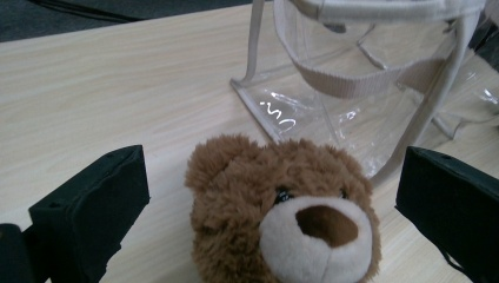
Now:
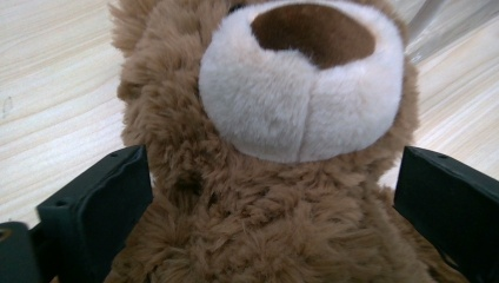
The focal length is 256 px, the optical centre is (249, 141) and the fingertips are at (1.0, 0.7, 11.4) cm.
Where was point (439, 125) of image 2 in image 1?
[393, 239]
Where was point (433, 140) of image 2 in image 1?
[390, 252]
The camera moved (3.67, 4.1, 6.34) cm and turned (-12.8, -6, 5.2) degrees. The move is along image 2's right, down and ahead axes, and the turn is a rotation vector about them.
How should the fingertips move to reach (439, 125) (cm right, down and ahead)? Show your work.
In image 1: (393, 239)
Lens distortion: small
With the camera's turn undone = (393, 239) rotated by (12.8, 6, -5.2) degrees = (428, 167)
Parallax in y = 167 - 125 = 42 px
Pixels from centre = 167 - 141 = 26 px
Depth = (focal length * move down - pixels from centre * move ahead) / parallax = (256 * 4.1 - 26 * 6.34) / 42 = (1049.6 - 164.84) / 42 = 884.76 / 42 = 21.1 cm
Right of the camera = (x - centre x) * depth / focal length = (439 - 249) * 21.1 / 256 = 15.7 cm
Down from the camera = (y - centre y) * depth / focal length = (125 - 141) * 21.1 / 256 = -1.3 cm
From the fingertips = (right, down, depth) - fingertips = (15.7, -1.3, 21.1) - (1.0, 0.7, 11.4) = (14.7, -2.0, 9.7) cm
Would the fingertips close on that exact spot? no
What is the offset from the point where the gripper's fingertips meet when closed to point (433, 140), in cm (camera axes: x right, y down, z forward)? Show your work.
In image 1: (390, 252)
Lens distortion: small
With the camera's turn undone = (390, 252) rotated by (12.8, 6, -5.2) degrees = (424, 180)
Parallax in y = 180 - 140 = 40 px
Pixels from centre = 180 - 141 = 39 px
Depth = (focal length * move down - pixels from centre * move ahead) / parallax = (256 * 4.1 - 39 * 6.34) / 40 = (1049.6 - 247.26) / 40 = 802.34 / 40 = 20.1 cm
Right of the camera ~ 14.6 cm
Down from the camera ~ -0.1 cm
From the fingertips = (right, down, depth) - fingertips = (14.6, -0.1, 20.1) - (1.0, 0.7, 11.4) = (13.6, -0.8, 8.7) cm
Would the fingertips close on that exact spot? no
